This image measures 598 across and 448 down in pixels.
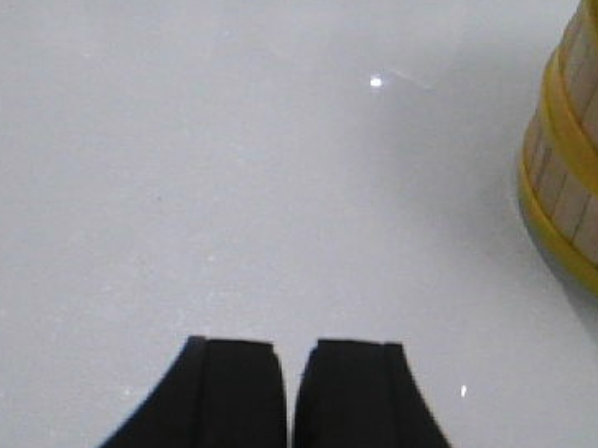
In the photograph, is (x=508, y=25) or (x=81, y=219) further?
(x=508, y=25)

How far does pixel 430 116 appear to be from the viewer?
0.499 metres

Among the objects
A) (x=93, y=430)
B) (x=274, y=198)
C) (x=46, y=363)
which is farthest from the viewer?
(x=274, y=198)

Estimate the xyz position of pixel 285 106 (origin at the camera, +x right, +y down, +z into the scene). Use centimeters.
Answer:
(-0.8, -7.4, 50.4)

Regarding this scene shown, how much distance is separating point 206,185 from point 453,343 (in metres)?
0.162

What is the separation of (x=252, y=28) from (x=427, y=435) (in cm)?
49.8

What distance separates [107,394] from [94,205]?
121 millimetres

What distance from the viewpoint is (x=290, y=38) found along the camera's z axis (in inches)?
21.91

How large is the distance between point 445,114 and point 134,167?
0.632ft

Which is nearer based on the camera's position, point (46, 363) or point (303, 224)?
point (46, 363)

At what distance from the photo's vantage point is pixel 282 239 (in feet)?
1.386

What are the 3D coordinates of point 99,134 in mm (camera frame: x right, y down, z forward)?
(-118, -53, 479)

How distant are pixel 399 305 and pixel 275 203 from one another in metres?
0.093

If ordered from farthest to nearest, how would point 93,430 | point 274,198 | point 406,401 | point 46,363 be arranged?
point 274,198, point 46,363, point 93,430, point 406,401

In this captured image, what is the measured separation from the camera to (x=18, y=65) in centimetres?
52.5

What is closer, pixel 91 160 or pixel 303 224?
pixel 303 224

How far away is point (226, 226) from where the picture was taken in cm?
42.8

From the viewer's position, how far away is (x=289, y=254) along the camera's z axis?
415 millimetres

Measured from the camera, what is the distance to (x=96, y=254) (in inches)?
16.18

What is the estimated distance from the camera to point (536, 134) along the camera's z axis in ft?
1.419

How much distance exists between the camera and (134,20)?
566mm

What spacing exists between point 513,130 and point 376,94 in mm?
88

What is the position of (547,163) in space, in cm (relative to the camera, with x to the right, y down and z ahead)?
(12.5, -3.0, 40.9)
